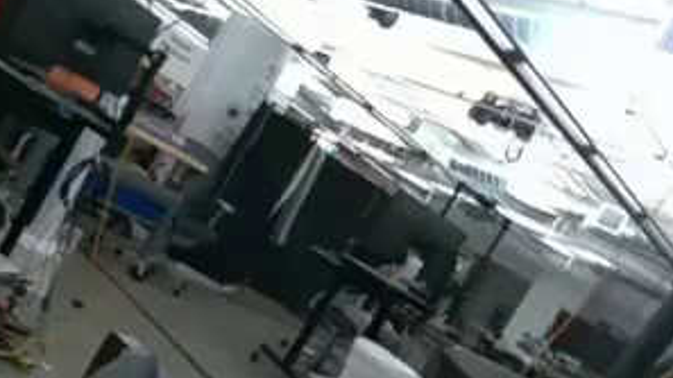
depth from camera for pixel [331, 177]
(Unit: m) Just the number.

4.819

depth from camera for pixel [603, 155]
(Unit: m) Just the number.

4.974

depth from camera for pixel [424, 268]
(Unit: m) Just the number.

4.691

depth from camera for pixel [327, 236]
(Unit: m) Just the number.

4.773

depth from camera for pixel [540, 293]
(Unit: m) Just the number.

4.868

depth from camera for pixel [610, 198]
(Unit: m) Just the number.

5.005

